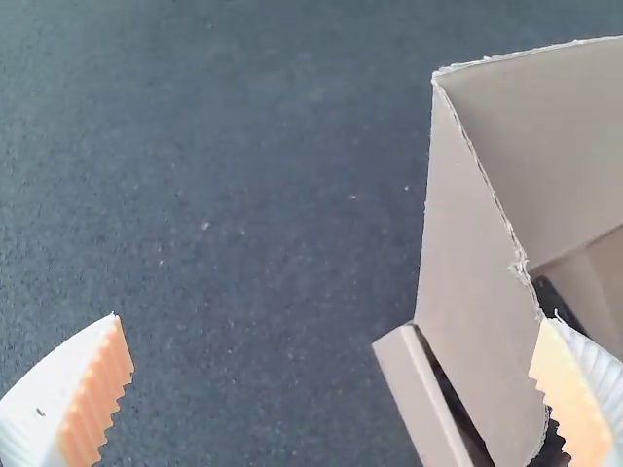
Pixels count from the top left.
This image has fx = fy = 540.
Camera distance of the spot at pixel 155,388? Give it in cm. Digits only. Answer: 29.6
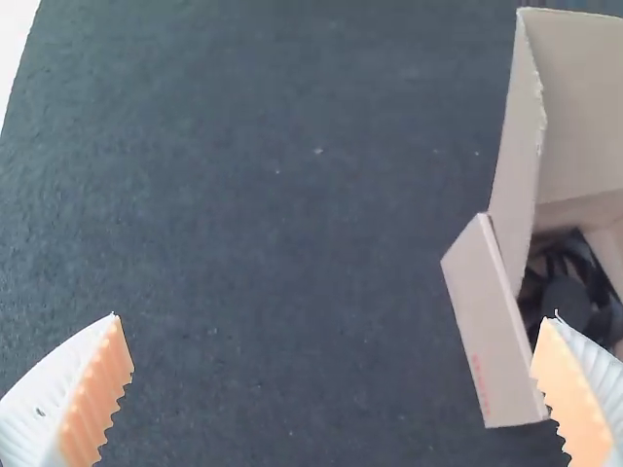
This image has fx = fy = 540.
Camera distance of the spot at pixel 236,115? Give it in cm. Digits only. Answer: 41.6
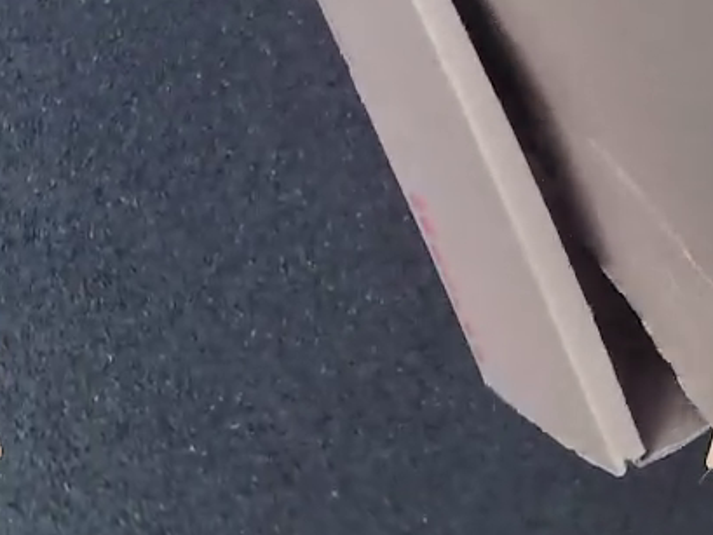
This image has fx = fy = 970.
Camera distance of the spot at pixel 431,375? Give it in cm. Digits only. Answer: 23.6
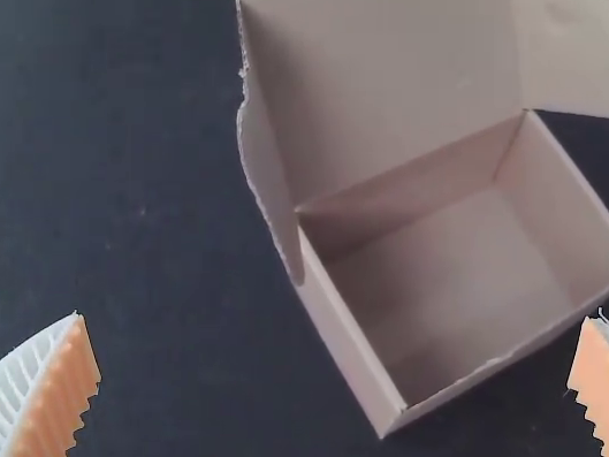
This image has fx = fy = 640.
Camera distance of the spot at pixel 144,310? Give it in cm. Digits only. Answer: 41.6
